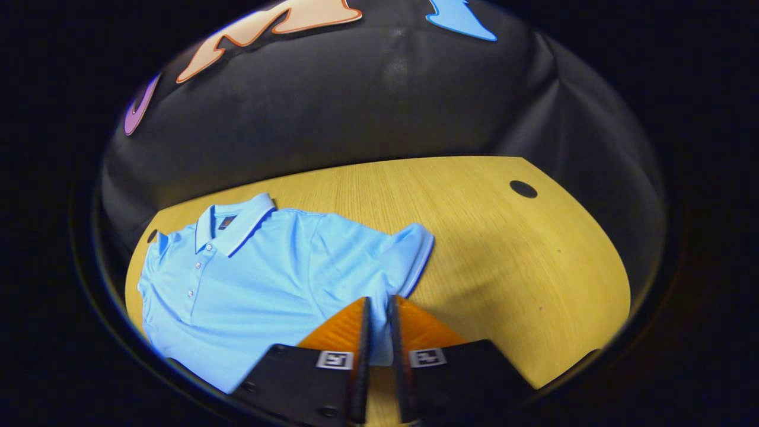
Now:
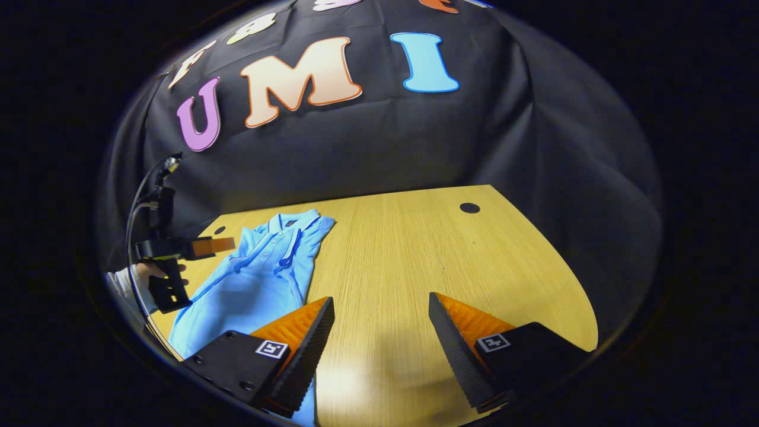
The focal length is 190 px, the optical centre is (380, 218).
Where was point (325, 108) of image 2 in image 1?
[296, 36]
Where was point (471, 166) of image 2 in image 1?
[499, 133]
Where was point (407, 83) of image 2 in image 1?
[431, 17]
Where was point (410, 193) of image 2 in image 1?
[426, 163]
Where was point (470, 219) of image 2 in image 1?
[534, 208]
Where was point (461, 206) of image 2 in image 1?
[512, 185]
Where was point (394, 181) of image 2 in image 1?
[400, 143]
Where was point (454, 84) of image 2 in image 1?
[491, 36]
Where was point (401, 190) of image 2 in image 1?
[410, 157]
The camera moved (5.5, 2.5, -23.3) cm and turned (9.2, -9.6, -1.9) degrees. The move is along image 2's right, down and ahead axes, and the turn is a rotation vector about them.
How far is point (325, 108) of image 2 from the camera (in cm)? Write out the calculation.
Match in image 1: (296, 36)
Lens distortion: too large to triangulate
Estimated depth ≈ 42.7 cm
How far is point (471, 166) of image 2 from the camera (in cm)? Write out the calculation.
Match in image 1: (499, 133)
Lens distortion: too large to triangulate
Estimated depth ≈ 56.0 cm
